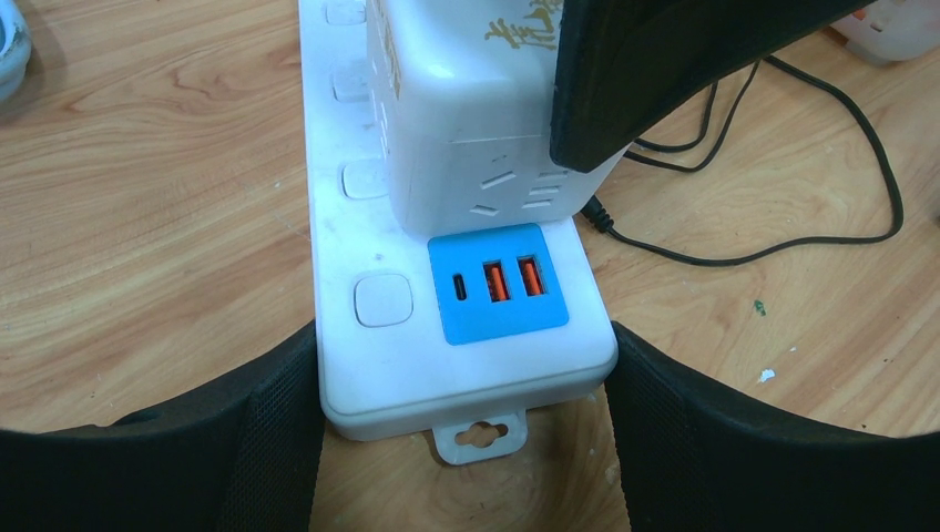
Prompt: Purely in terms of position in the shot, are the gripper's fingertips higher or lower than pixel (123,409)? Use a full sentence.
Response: The gripper's fingertips are higher in the shot.

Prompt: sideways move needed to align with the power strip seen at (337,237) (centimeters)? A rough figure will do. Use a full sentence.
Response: Taken left-right from the claw, the power strip seen at (337,237) is located 4 centimeters left.

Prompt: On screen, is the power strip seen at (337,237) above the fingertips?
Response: Yes.

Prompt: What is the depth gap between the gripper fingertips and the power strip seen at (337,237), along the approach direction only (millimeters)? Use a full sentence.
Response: The axial distance from the jaws to the power strip seen at (337,237) is 11 millimeters.

